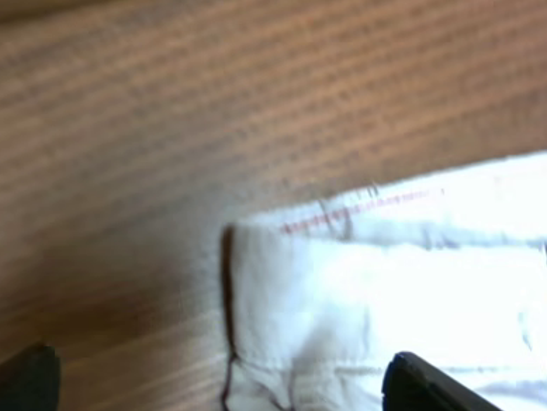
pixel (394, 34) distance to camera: 18.6 centimetres.
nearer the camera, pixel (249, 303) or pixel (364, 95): Pixel (249, 303).
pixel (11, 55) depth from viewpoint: 15.3 centimetres.
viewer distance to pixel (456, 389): 7.8 centimetres.
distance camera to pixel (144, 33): 16.5 centimetres.
